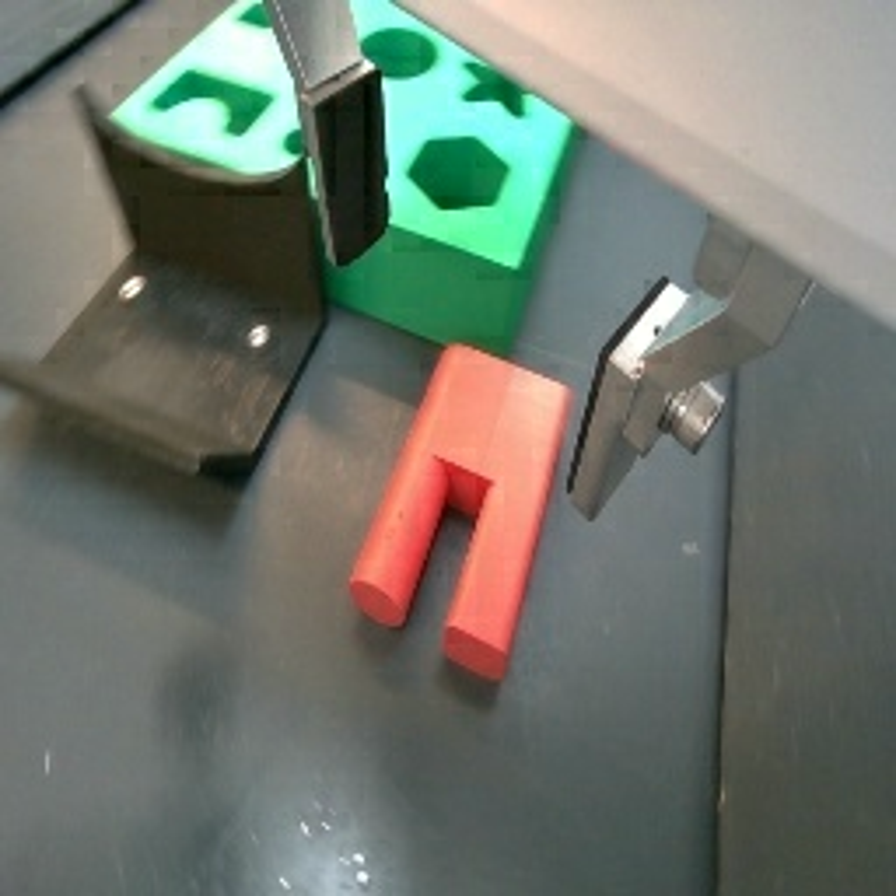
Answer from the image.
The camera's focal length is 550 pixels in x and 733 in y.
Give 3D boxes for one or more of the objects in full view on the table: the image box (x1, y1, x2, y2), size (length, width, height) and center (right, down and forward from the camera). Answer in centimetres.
1. red U-shaped block: [350, 346, 570, 679]; [10.0, 6.1, 2.4]; [0.9, 1.6, 23.0] cm

